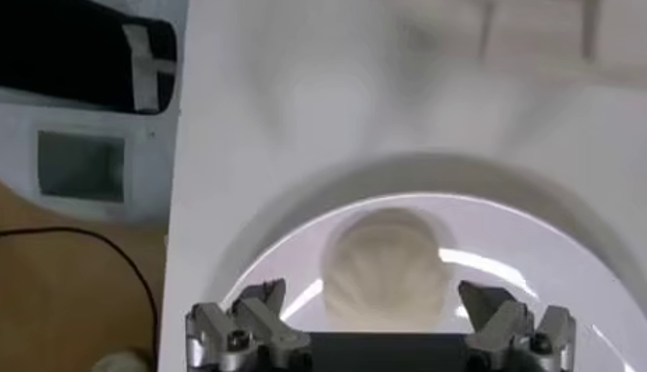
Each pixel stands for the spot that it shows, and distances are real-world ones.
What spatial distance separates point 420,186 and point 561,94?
11.2 centimetres

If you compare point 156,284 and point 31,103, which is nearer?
point 31,103

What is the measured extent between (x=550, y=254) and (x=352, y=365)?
0.182 meters

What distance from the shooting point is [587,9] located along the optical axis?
0.394 feet

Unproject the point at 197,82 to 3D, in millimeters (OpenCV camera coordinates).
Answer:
(-86, -71, 319)

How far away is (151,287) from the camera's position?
1127 mm

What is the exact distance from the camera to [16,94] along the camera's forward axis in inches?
33.99

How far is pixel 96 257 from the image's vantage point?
1.138 meters

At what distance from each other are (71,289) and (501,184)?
45.27 inches

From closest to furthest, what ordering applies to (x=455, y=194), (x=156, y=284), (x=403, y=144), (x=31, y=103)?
(x=455, y=194), (x=403, y=144), (x=31, y=103), (x=156, y=284)

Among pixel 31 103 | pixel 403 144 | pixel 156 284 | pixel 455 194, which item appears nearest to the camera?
pixel 455 194

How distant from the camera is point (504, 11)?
0.167m

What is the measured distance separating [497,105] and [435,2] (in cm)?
8.1

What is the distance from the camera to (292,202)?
1.028 feet

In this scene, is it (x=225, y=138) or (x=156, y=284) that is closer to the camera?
(x=225, y=138)

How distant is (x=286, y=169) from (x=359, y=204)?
0.207 ft

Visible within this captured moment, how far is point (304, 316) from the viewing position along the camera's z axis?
0.296 meters

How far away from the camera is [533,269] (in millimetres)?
281

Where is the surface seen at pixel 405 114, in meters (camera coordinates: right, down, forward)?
(0.055, -0.048, 0.305)

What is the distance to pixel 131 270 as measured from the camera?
1.132 m

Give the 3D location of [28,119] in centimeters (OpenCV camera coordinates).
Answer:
(-53.9, -12.3, 86.5)

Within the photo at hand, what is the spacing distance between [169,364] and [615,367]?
296mm

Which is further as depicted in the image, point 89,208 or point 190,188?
point 89,208
